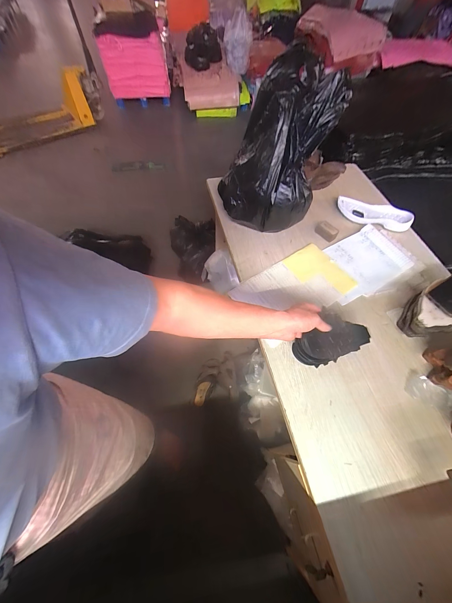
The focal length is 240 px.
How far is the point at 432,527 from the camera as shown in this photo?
46.9cm

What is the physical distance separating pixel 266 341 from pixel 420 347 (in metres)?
0.431

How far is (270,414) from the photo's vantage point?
999mm

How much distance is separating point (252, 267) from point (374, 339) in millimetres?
399

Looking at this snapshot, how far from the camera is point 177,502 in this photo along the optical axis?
1.012m

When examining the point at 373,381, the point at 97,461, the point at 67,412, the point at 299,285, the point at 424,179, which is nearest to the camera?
the point at 67,412

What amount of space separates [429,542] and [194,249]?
1.463 m

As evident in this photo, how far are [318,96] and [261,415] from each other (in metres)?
1.073

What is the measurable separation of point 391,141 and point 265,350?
3.857ft

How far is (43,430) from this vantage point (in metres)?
0.284

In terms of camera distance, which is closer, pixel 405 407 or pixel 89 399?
pixel 89 399

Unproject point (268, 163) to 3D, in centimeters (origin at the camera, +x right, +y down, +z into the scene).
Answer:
(11.9, -38.5, 67.1)

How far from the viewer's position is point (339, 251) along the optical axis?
2.631 feet

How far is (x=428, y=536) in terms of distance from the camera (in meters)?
0.463

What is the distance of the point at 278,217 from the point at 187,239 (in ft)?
3.324

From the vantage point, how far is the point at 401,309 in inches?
27.88

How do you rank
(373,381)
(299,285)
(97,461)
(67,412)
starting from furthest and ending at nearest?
1. (299,285)
2. (373,381)
3. (97,461)
4. (67,412)

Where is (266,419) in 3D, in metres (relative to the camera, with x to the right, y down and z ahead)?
(0.170, 0.494, 1.006)

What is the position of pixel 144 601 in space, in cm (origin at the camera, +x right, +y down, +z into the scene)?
(-27.4, 100.3, 80.3)

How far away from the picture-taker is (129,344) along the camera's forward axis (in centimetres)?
30.5

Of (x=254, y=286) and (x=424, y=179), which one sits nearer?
(x=254, y=286)

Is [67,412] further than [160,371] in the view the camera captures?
No

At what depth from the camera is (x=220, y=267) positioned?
1235 millimetres
